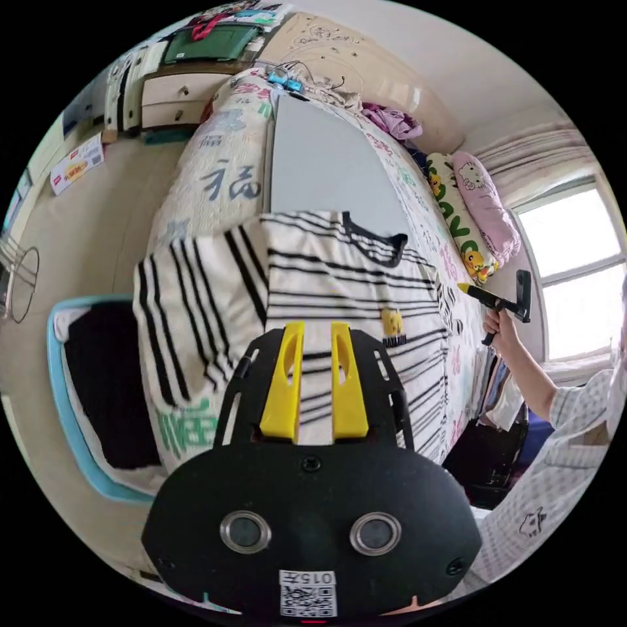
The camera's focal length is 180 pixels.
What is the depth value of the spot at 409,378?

34.2 cm.

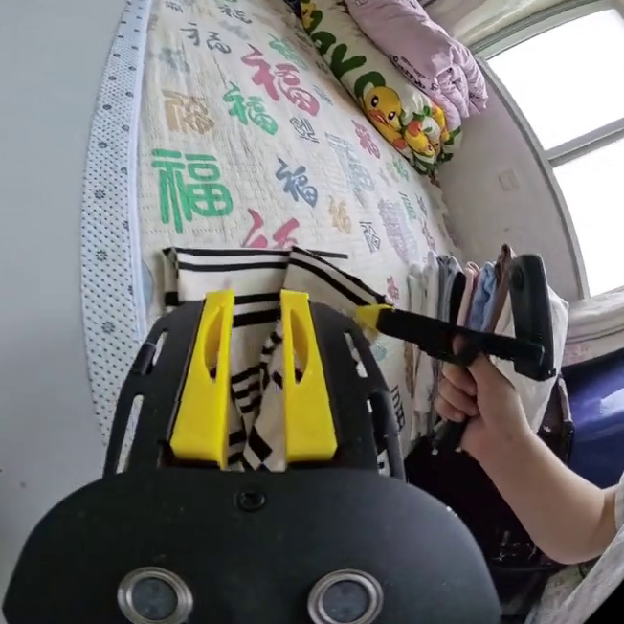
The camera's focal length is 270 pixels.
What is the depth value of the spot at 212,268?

24.8 cm.

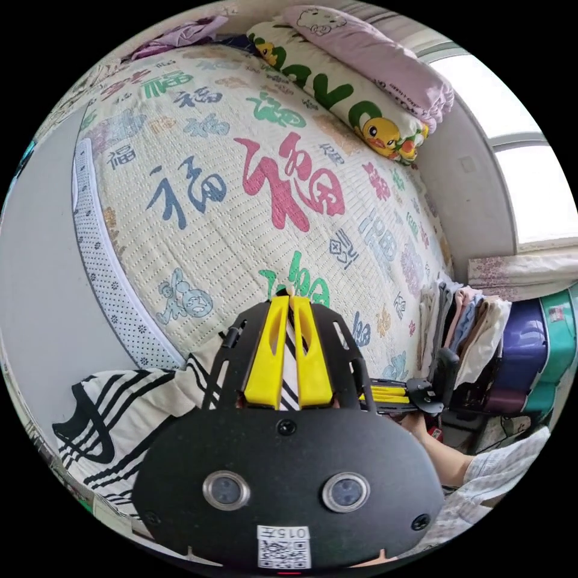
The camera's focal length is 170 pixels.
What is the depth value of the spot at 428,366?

46.0 cm.

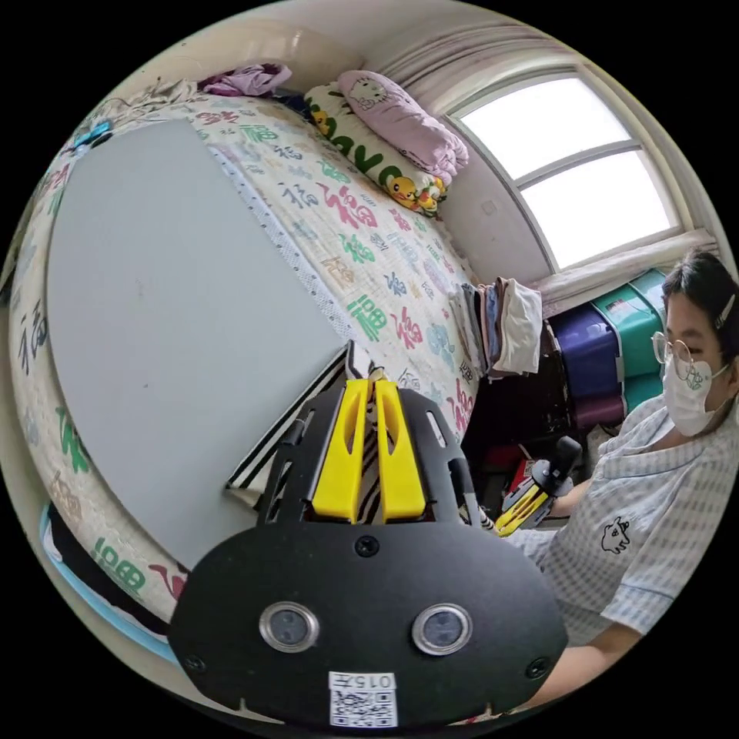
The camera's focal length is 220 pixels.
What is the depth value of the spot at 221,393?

23.5 cm.

